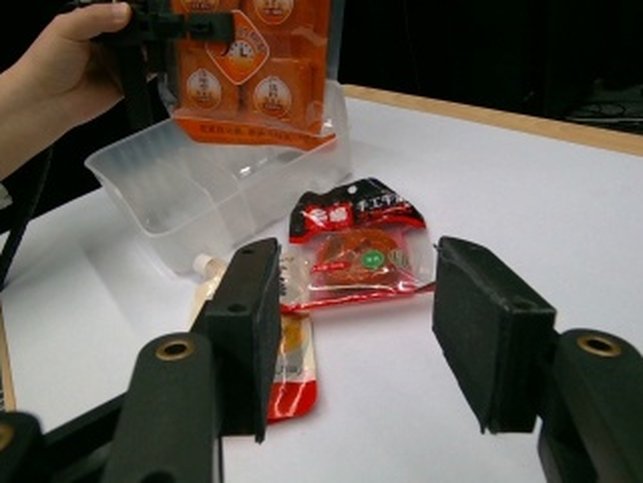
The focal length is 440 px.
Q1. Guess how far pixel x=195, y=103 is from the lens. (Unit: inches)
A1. 16.6

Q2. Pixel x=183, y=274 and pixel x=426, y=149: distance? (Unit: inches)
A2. 11.1

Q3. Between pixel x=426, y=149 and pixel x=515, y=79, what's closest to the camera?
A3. pixel x=426, y=149

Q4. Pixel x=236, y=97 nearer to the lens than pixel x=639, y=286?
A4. no

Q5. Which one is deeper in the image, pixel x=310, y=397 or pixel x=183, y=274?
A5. pixel x=183, y=274

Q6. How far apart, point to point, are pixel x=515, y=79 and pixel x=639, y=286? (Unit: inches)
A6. 60.5

